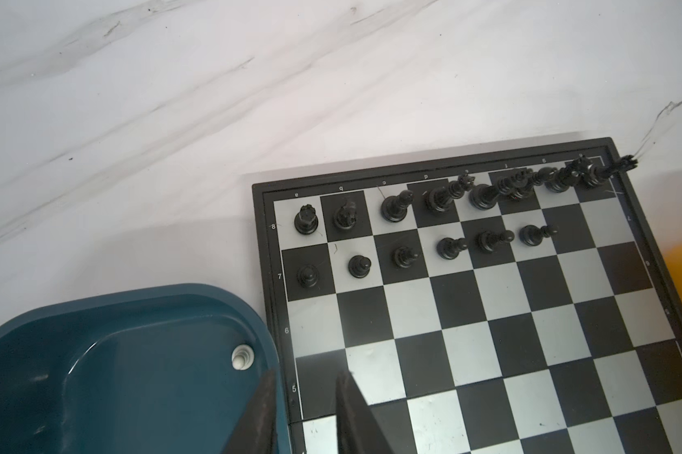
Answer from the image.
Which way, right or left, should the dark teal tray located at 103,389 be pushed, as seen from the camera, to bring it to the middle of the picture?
right
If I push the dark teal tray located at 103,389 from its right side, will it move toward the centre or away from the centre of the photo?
away from the centre
